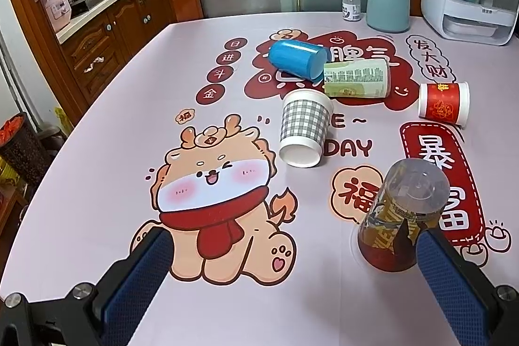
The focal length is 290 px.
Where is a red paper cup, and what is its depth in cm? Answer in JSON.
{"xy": [444, 103], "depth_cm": 38.8}
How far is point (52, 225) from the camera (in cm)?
33.3
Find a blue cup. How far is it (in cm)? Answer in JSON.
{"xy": [297, 59], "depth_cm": 48.8}
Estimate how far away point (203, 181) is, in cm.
38.1
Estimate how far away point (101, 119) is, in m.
0.504
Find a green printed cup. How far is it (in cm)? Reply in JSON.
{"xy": [357, 78], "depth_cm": 43.5}
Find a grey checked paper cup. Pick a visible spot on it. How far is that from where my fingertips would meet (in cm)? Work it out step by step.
Where the fingertips would meet: at (291, 223), depth ≈ 13.1 cm
Grey checked paper cup: at (304, 127), depth ≈ 35.6 cm
Forward = object depth - fingertip depth = 35.6 - 13.1 = 22.5 cm
Right of the fingertips ≈ 1.6 cm
Down from the fingertips ≈ -6.1 cm
Total distance = √(forward² + right² + down²) = √(22.5² + 1.6² + (-6.1)²) = 23.4 cm
